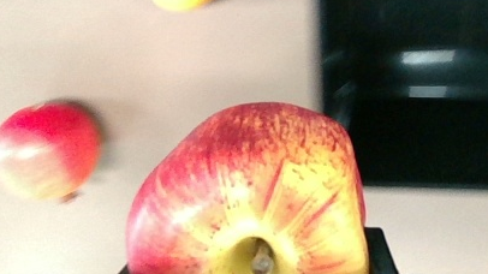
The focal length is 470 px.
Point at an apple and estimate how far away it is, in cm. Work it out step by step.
Pixel: (249, 251)
Edges: (127, 238), (363, 223)
Apparent span = √((363 − 127)² + (238 − 223)²) = 236 px
True span ≈ 6.4 cm
Distance from the camera = focal length × true span ÷ apparent span = 470 × 6.4 ÷ 236 = 12.7 cm
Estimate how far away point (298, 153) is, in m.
0.124
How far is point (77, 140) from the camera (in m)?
0.368
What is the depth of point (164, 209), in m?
0.119
